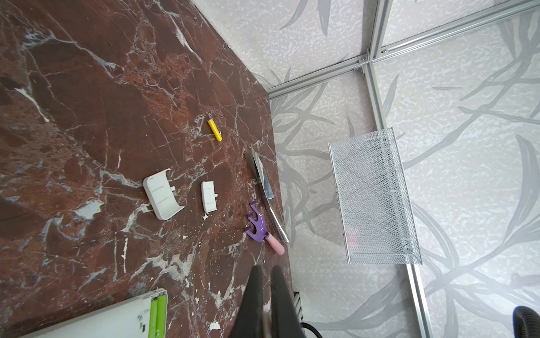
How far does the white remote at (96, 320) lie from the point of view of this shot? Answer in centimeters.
Somewhere near 15.5 cm.

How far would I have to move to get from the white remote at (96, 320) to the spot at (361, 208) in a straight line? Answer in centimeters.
About 63.2 cm, straight-line.

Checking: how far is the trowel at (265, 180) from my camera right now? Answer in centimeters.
52.1 cm or so.

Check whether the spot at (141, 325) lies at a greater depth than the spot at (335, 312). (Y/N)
N

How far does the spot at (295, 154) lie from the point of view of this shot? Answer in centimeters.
It's about 74.4 cm away.

